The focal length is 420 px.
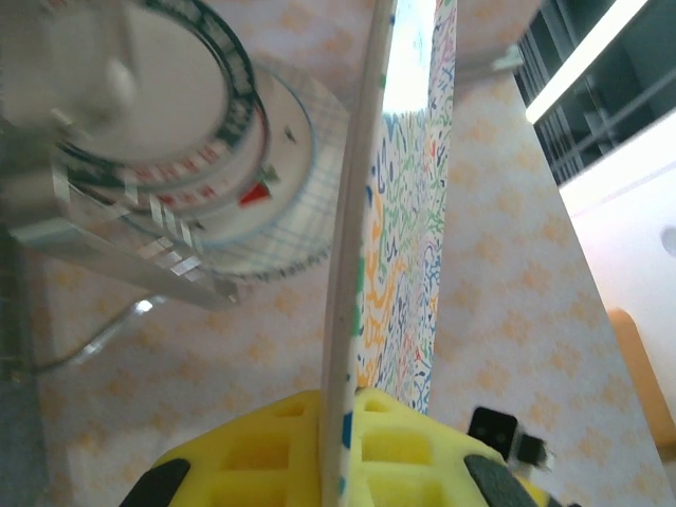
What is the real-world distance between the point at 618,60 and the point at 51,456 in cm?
312.2

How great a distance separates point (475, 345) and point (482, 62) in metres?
0.51

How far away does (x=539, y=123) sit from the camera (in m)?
2.63

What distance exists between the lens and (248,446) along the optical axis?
7.1 cm

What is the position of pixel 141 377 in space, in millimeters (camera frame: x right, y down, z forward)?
(-339, 213, 708)

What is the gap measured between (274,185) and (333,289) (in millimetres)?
337

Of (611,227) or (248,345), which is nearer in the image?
(248,345)

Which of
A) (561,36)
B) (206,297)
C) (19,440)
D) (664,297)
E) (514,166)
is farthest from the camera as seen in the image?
(561,36)

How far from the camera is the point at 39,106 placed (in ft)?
0.67

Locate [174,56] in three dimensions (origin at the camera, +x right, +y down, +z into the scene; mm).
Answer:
(-124, -149, 311)

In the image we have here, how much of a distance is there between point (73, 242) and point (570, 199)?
8.863 feet

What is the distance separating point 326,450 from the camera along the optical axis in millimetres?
65

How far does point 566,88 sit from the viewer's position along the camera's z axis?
229.7 cm

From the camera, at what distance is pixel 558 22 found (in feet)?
8.16

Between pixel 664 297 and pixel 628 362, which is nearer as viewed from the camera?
pixel 664 297

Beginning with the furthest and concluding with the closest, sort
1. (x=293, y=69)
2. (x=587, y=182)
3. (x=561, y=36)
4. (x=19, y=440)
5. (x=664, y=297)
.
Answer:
(x=561, y=36), (x=587, y=182), (x=664, y=297), (x=19, y=440), (x=293, y=69)

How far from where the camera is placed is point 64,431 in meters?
0.69

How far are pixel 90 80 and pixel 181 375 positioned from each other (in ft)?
1.98

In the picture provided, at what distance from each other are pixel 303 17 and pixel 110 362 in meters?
0.64

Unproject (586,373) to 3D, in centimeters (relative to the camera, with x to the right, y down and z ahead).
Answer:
(41.3, 19.9, 69.0)

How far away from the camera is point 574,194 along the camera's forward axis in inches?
94.64

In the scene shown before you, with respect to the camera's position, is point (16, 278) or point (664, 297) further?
point (664, 297)

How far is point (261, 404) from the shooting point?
70.0 cm
